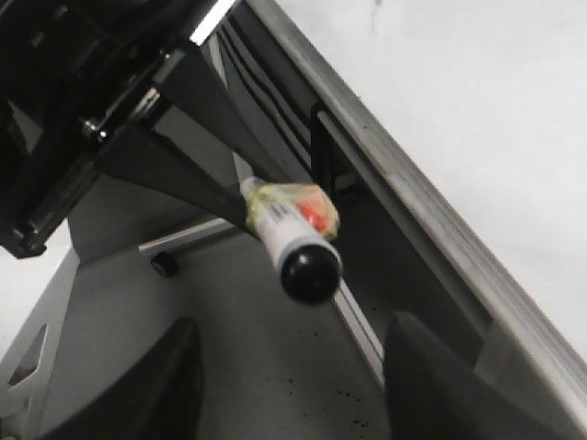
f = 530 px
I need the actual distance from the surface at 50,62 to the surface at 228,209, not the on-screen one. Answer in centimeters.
Just about 8.0 centimeters.
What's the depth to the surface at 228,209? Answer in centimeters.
Somewhere near 20.0 centimeters.
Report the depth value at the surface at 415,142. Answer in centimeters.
I'd say 32.0 centimeters.
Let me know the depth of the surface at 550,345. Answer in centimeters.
Somewhere near 24.1 centimeters.
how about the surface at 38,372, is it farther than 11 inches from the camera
Yes
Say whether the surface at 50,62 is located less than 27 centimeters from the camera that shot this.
Yes
